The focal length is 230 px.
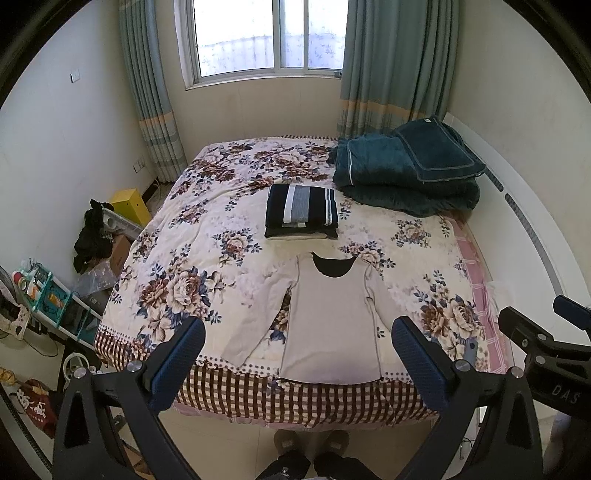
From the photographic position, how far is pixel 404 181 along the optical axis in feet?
3.313

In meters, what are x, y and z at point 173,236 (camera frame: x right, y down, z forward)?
(-0.633, -0.057, 1.017)

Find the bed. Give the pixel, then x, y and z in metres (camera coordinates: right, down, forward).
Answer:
(177, 236), at (-0.603, -0.058, 1.018)

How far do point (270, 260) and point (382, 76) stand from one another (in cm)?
163.6

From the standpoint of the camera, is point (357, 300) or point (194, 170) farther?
point (194, 170)

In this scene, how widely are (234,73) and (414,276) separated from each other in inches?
85.23

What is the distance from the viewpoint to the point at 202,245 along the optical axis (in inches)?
38.72

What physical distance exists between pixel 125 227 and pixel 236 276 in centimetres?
128.7

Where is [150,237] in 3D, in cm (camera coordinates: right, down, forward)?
(-79.2, -5.4, 102.2)

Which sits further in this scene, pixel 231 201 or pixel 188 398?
pixel 231 201

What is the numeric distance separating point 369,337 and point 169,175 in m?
2.398

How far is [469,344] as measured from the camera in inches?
25.93

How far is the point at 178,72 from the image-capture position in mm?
1364

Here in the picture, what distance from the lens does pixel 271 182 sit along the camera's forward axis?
4.216ft

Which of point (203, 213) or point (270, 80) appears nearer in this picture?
point (203, 213)

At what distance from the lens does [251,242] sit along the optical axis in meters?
1.001

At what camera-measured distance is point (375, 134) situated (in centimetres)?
130.8

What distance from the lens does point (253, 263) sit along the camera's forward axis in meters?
0.930
